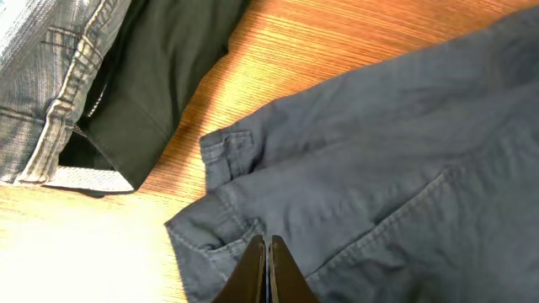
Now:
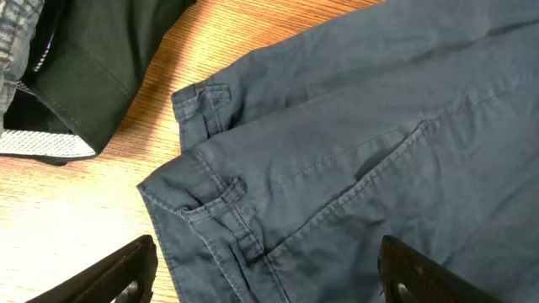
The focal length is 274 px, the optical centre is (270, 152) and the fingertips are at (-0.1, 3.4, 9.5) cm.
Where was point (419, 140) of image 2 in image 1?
[442, 185]
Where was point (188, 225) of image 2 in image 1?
[209, 262]
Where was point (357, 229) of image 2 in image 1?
[375, 274]
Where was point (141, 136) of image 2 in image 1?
[173, 172]
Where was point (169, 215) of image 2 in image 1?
[192, 252]
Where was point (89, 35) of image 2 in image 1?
[137, 86]
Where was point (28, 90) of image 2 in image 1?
[81, 132]
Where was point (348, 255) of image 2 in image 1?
[366, 300]
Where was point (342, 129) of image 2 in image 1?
[360, 174]
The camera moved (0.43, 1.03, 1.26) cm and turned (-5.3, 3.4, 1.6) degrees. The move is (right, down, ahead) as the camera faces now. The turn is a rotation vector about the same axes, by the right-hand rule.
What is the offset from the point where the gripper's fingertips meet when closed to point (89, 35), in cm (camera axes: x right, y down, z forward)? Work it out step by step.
In image 1: (137, 86)
Lens distortion: small
With the camera's turn undone = (137, 86) rotated by (5.3, -3.4, -1.6) degrees = (110, 60)
Parallax in y = 60 − 35 = 25 px
Pixels from centre = 60 − 152 = -92 px
Depth = (focal length × move down − pixels from centre × move ahead) ÷ parallax = (274 × 1.03 − (-92) × 1.26) ÷ 25 = (282.22 − (-115.92)) ÷ 25 = 398.14 ÷ 25 = 15.9 cm
Right of the camera ≈ -10.7 cm
Down from the camera ≈ -6.9 cm
Offset = (right, down, depth) − fingertips = (-10.7, -6.9, 15.9) − (-0.1, 3.4, 9.5) = (-10.6, -10.3, 6.4) cm
Would the fingertips close on that exact spot? no
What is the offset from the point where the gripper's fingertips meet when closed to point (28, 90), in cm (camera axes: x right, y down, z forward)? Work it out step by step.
In image 1: (81, 132)
Lens distortion: small
With the camera's turn undone = (81, 132) rotated by (5.3, -3.4, -1.6) degrees = (53, 111)
Parallax in x = 53 − 28 = 25 px
Pixels from centre = 53 − 270 = -217 px
Depth = (focal length × move right − pixels from centre × move ahead) ÷ parallax = (274 × 0.43 − (-217) × 1.26) ÷ 25 = (117.82 − (-273.42)) ÷ 25 = 391.24 ÷ 25 = 15.6 cm
Right of the camera ≈ -14.0 cm
Down from the camera ≈ -3.6 cm
Offset = (right, down, depth) − fingertips = (-14.0, -3.6, 15.6) − (-0.1, 3.4, 9.5) = (-13.9, -7.0, 6.1) cm
Would the fingertips close on that exact spot? no
